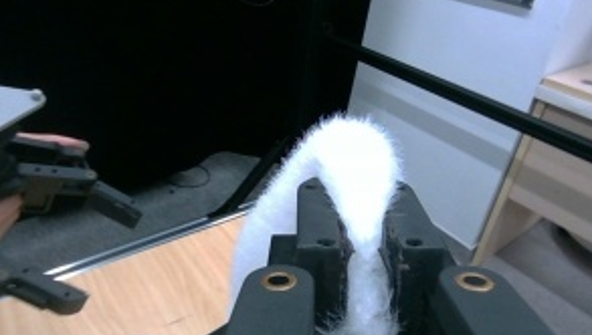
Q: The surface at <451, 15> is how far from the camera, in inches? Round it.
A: 54 in, roughly.
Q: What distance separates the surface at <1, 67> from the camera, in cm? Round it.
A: It's about 120 cm away.
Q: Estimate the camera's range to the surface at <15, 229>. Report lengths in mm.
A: It's 1534 mm away.
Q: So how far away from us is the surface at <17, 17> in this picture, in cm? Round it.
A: Maybe 116 cm.
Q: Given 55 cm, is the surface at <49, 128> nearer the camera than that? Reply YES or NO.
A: NO.
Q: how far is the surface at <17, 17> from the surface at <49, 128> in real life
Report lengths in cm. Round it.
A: About 34 cm apart.
